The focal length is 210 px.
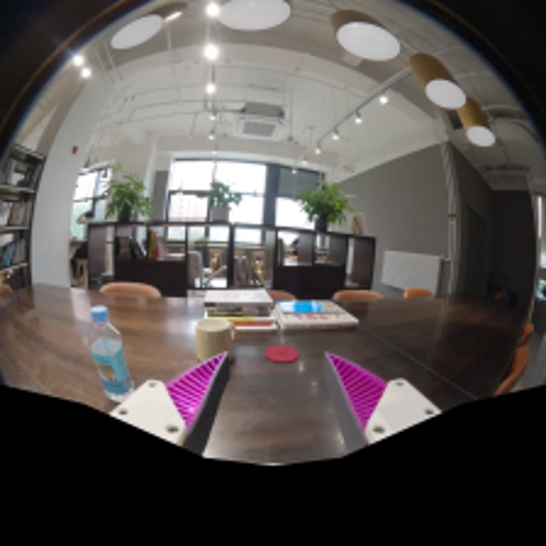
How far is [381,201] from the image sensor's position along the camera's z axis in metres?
4.304

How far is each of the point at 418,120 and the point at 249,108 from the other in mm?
3210

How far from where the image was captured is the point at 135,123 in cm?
354.5

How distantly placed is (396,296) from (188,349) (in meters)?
4.228

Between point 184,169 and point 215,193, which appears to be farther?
point 184,169

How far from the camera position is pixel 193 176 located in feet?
18.812

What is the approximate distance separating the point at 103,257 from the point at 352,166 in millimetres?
6310

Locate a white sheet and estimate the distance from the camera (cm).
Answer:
(315, 315), 75.6 cm

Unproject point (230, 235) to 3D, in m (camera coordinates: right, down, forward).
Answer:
(-0.357, -0.305, 1.714)

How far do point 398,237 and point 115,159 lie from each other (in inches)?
307.36

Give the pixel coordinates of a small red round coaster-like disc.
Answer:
(283,357)

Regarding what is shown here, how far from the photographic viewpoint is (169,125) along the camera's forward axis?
13.642ft

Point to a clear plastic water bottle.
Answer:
[108, 354]

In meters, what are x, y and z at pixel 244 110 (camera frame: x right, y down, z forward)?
(-0.477, -2.673, 2.748)

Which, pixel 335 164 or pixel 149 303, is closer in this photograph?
pixel 149 303

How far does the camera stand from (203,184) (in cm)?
583.4

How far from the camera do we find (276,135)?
3.460 meters

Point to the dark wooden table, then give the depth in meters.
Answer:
(269, 410), 0.307 meters

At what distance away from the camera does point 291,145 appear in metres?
5.663

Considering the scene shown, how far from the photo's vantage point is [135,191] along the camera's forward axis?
162.6 cm

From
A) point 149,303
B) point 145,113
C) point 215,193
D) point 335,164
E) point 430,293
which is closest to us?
point 149,303
